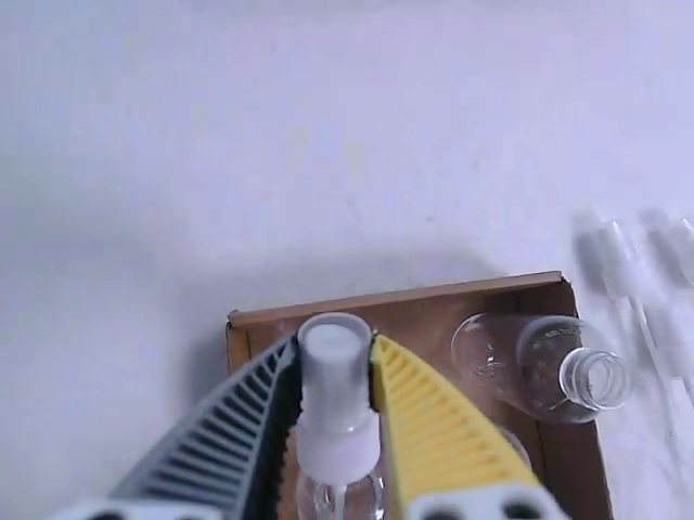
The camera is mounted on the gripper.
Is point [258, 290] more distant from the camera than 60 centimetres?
No.

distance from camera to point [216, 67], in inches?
9.4 inches.

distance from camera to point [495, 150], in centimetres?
25.5 centimetres.

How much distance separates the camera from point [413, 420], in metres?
0.102 metres.

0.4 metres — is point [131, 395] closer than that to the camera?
Yes.

